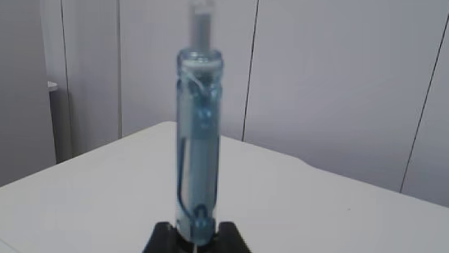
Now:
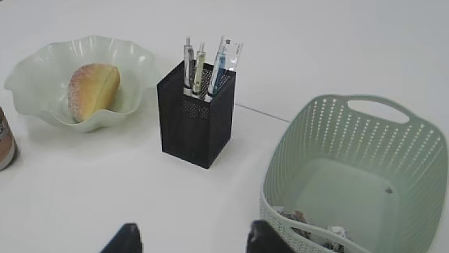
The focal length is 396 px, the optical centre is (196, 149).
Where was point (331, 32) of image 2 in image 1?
out of view
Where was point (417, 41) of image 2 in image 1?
out of view
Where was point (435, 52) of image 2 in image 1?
out of view
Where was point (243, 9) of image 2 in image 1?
[276, 228]
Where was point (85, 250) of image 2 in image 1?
out of view
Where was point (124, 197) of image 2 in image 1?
out of view
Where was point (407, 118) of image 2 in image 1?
out of view
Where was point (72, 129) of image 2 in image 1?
out of view
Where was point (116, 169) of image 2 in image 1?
out of view
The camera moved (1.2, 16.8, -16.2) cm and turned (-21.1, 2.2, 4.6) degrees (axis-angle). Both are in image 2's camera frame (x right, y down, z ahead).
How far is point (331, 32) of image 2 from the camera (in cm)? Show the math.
In image 1: out of view, so can't triangulate
Estimated depth ≈ 76.4 cm
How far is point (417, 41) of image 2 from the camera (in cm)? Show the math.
In image 1: out of view, so can't triangulate
Estimated depth ≈ 73.0 cm
